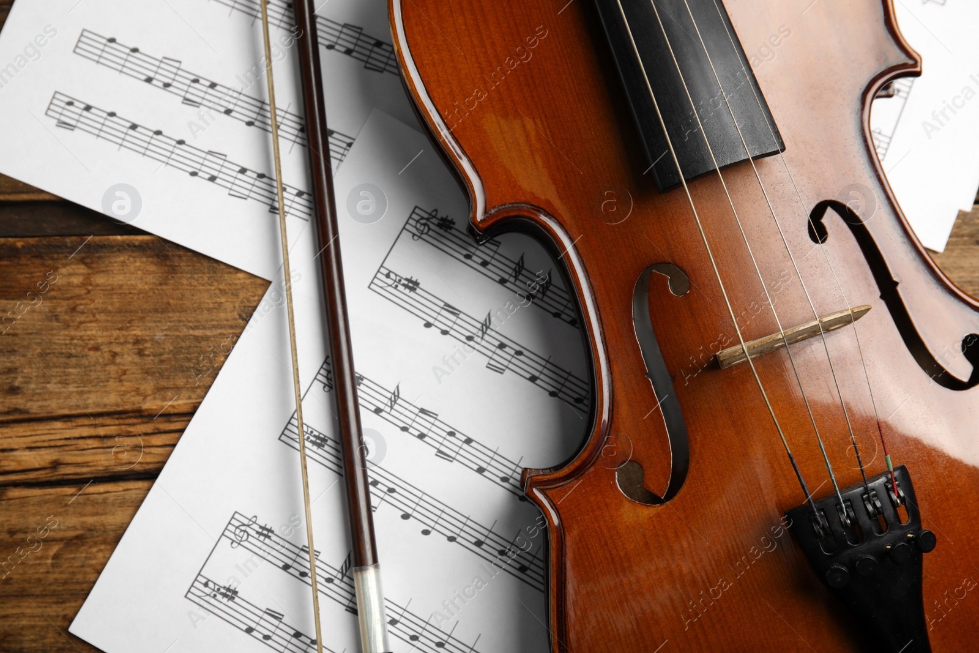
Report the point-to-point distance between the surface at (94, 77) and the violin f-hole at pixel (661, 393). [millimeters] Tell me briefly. Roughly 221 mm.
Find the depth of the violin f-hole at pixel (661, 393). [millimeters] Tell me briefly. The depth is 215 mm.
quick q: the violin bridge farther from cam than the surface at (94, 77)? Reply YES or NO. NO
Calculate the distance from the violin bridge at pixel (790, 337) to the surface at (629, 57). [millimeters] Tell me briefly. Approximately 88 mm.
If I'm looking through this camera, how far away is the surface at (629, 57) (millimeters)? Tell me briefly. The surface at (629, 57) sits about 221 mm away.
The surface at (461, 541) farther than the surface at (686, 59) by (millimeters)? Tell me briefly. by 42 mm
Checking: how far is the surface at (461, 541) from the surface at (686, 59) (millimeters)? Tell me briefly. Around 163 mm.
